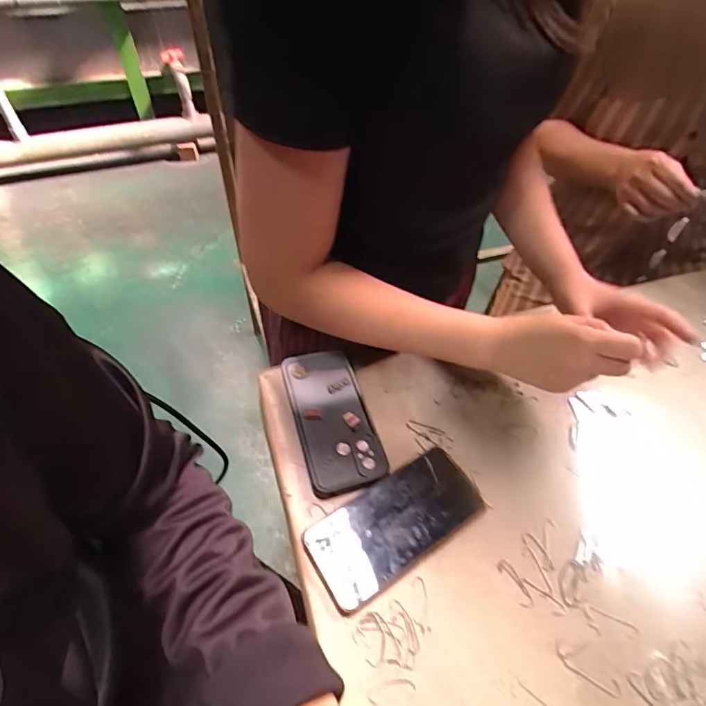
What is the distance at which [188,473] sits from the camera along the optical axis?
299 millimetres

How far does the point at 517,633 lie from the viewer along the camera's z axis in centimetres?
35.9

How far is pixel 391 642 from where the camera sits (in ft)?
1.15

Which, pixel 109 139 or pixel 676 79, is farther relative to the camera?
pixel 109 139

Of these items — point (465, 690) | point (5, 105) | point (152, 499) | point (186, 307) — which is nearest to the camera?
point (152, 499)

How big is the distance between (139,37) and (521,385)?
2343 millimetres

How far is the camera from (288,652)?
0.724 ft

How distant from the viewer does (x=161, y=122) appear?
6.953 feet

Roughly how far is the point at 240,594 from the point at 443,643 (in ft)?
0.65

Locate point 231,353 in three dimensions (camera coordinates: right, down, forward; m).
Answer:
(-0.423, 0.001, 1.497)

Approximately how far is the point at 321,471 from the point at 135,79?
2383 mm

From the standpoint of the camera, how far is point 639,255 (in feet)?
2.51

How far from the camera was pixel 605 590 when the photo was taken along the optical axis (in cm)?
38.0

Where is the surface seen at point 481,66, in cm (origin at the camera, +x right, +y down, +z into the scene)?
(9.5, -21.1, 31.6)

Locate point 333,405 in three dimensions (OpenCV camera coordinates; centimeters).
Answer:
(-2.1, 5.8, 47.4)

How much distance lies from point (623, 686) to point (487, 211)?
428mm

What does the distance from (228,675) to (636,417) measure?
0.50 m

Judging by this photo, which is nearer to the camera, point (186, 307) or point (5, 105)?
point (186, 307)

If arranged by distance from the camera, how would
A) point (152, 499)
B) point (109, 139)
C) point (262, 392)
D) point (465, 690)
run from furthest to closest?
point (109, 139) > point (262, 392) > point (465, 690) > point (152, 499)

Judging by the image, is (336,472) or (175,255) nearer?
(336,472)

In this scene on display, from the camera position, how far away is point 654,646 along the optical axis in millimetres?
355

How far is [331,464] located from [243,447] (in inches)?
37.18

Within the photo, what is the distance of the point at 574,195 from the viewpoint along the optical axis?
83.0 centimetres
